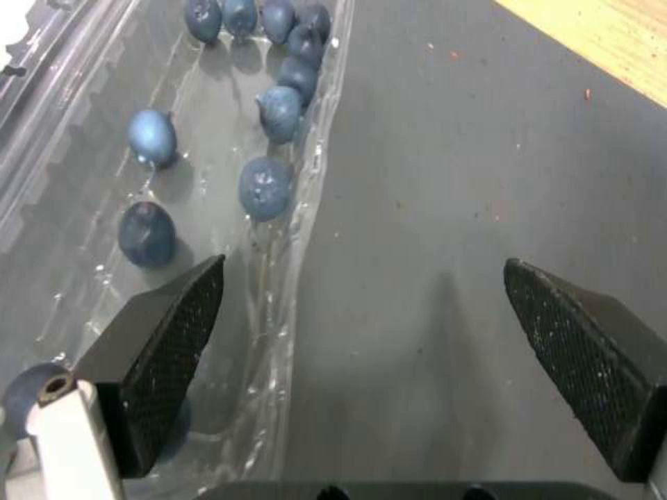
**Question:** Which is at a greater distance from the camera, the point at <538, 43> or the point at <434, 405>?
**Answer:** the point at <538, 43>

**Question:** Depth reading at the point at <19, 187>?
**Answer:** 14.5 cm

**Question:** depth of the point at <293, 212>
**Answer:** 15.5 cm

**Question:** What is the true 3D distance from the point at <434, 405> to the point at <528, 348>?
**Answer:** 4.7 cm

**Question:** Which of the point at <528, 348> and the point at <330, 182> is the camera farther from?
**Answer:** the point at <330, 182>

